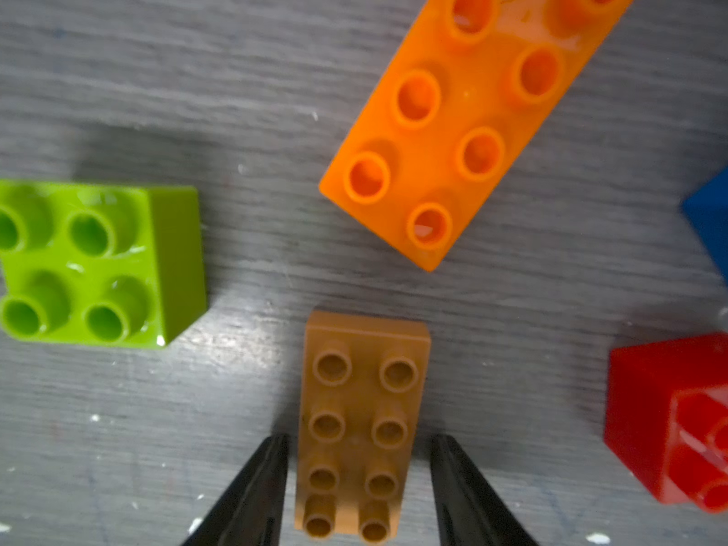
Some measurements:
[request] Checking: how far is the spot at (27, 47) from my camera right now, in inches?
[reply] Approximately 2.7in.
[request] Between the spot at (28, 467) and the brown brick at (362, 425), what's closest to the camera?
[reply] The brown brick at (362, 425).
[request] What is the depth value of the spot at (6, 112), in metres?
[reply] Approximately 0.073m.
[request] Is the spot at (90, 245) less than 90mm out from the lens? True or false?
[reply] True.
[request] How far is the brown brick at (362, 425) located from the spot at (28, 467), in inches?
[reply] Approximately 4.5in.
